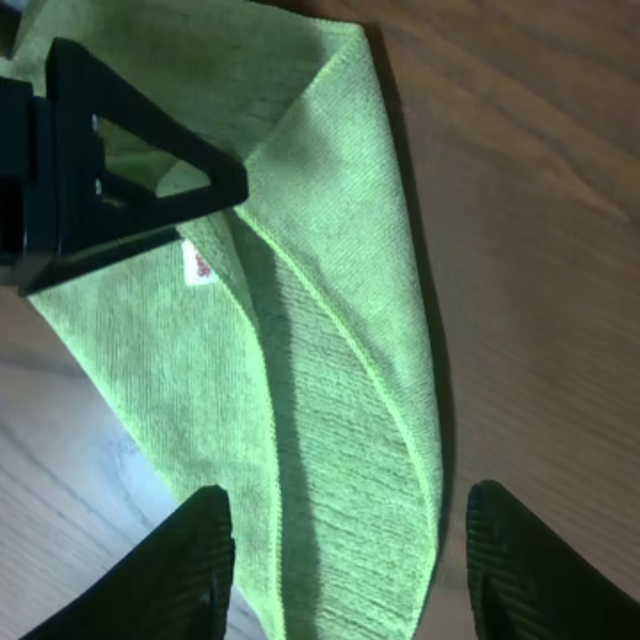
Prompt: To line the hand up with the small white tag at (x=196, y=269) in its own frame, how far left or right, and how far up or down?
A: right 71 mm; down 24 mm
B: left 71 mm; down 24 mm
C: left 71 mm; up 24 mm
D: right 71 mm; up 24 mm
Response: B

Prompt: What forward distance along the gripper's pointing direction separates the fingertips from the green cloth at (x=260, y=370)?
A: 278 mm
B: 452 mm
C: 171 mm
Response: C

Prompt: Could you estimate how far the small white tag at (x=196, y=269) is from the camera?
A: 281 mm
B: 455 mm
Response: A

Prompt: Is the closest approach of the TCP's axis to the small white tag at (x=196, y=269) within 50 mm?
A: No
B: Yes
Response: A

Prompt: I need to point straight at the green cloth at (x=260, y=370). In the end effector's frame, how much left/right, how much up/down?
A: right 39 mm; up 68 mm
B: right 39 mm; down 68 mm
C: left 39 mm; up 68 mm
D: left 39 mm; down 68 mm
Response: D

